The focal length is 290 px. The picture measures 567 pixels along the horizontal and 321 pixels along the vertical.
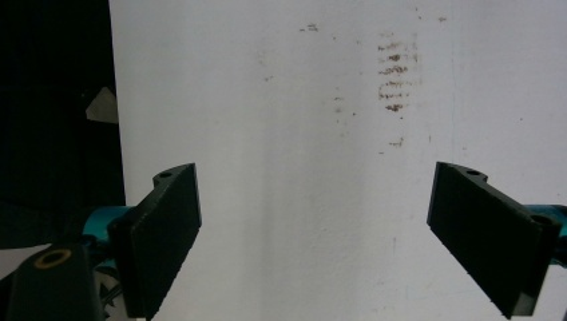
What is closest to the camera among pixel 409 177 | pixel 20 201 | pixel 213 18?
pixel 213 18

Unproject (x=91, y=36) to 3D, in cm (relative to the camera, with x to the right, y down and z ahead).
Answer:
(-22.4, -14.6, 33.8)

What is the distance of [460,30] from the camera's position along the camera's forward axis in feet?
0.90

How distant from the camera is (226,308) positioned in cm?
25.8

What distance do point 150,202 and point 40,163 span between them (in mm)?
323

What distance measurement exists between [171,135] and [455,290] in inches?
12.27

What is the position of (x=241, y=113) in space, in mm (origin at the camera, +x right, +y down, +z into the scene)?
(-35, -41, 248)

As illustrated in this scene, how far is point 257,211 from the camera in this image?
0.26 metres

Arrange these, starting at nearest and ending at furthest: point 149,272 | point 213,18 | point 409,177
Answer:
1. point 149,272
2. point 213,18
3. point 409,177

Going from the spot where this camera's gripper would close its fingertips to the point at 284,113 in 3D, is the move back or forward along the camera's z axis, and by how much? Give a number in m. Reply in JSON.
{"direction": "forward", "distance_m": 0.141}

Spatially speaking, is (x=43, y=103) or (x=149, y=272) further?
(x=43, y=103)

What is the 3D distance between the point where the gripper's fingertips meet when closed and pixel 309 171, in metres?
0.15

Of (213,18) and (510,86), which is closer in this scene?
(213,18)

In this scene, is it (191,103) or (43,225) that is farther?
(43,225)

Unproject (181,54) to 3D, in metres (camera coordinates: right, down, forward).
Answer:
(-0.083, -0.088, 0.238)

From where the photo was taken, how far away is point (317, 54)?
254 millimetres

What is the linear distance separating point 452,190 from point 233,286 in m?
0.22

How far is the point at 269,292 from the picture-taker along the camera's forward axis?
0.26m

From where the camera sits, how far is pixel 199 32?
0.783 feet

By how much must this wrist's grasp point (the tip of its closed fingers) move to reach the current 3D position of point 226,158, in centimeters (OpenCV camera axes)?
(-5.7, -1.1, 13.6)

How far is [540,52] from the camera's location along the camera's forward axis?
0.946 ft

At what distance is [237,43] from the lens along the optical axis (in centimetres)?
24.4

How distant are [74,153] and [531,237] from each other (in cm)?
39.1

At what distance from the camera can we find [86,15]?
1.074 ft

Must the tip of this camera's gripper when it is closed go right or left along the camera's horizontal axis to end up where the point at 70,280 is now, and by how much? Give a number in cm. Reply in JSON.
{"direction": "left", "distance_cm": 4.8}

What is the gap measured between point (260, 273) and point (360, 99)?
18.1 cm

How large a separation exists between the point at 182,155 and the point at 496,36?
317mm
